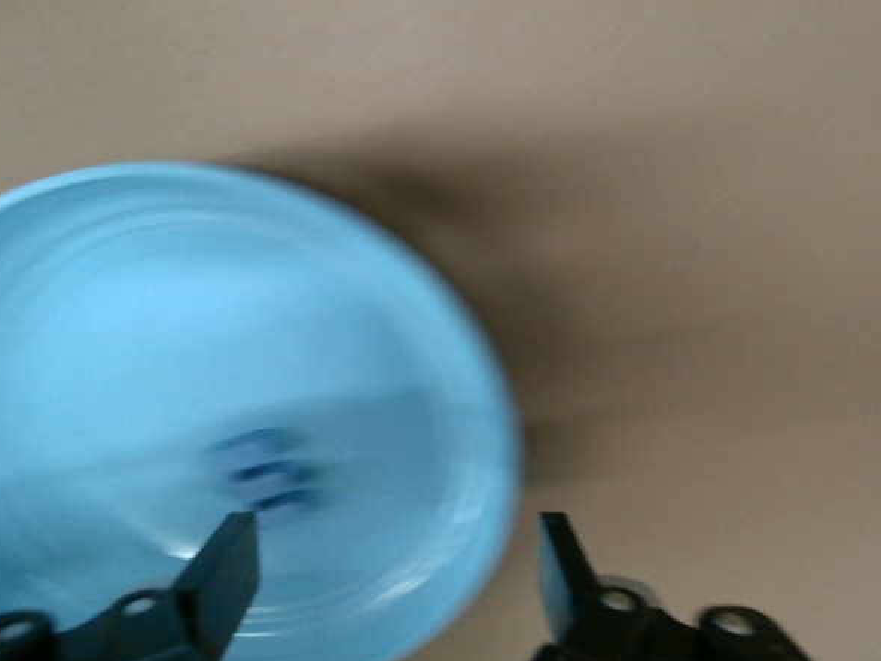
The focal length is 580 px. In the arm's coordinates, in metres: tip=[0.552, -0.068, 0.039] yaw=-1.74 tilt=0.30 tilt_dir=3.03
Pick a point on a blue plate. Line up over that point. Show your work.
Blue plate: pixel (194, 344)
Going straight down, the gripper lands at: (402, 452)
Error right in the picture ≈ -0.067 m
Error up in the picture ≈ 0.040 m
Picture right, in the arm's axes = (cos(yaw), sin(yaw)) = (cos(-1.74), sin(-1.74)) = (-0.168, -0.986)
Picture up, in the arm's axes = (-sin(yaw), cos(yaw)) = (0.986, -0.168)
Move = error right × picture right + error up × picture up = -0.067 × (-0.168, -0.986) + 0.040 × (0.986, -0.168) = (0.051, 0.059) m
Goal = tip + move = (0.552, -0.068) + (0.051, 0.059) = (0.603, -0.009) m
Length of the move = √(0.051² + 0.059²) = 0.078 m
Lined up before the move (within 0.02 m)? 0.078 ≥ 0.02, so no
